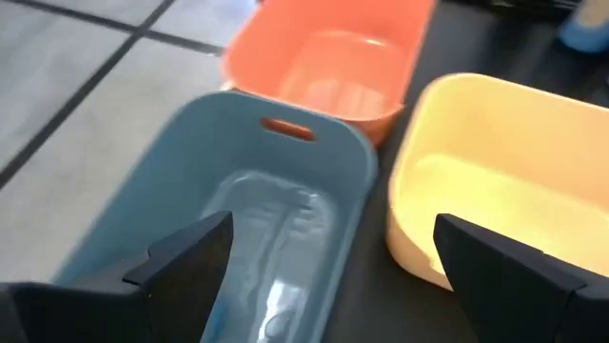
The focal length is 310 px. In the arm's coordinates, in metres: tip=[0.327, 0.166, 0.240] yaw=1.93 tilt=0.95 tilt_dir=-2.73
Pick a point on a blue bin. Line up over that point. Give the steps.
Blue bin: pixel (223, 162)
Going straight down, the gripper lands at: (339, 327)
Gap right in the image ~ -0.123 m
Gap up in the image ~ 0.166 m
Image right, in the arm's axes = (cos(yaw), sin(yaw)) = (cos(1.93), sin(1.93)) = (-0.352, 0.936)
Image up, in the arm's axes = (-sin(yaw), cos(yaw)) = (-0.936, -0.352)
Move = gap right * image right + gap up * image up = -0.123 * (-0.352, 0.936) + 0.166 * (-0.936, -0.352) = (-0.112, -0.174) m
Target = tip + move = (0.327, 0.166) + (-0.112, -0.174) = (0.215, -0.008) m
Distance to move = sqrt((-0.112)**2 + (-0.174)**2) = 0.207 m
Lined up already (within 0.02 m)? 0.207 >= 0.02, so no
